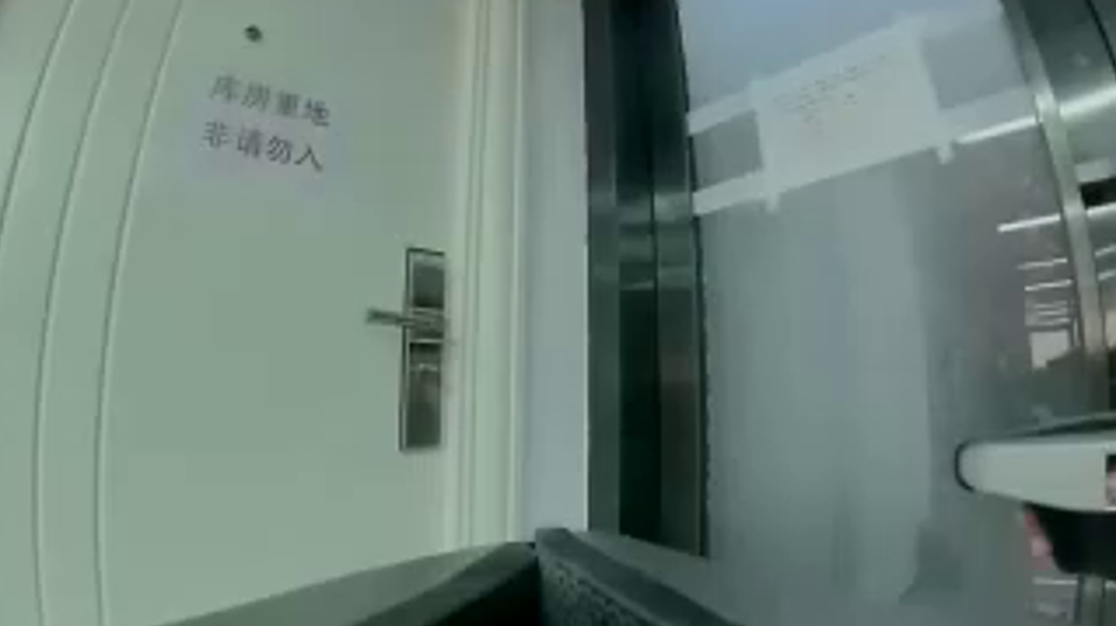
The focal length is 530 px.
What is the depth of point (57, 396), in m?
0.520
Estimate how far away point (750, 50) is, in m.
1.030
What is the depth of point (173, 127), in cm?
65.6
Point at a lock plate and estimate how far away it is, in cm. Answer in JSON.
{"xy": [421, 351], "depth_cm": 86.8}
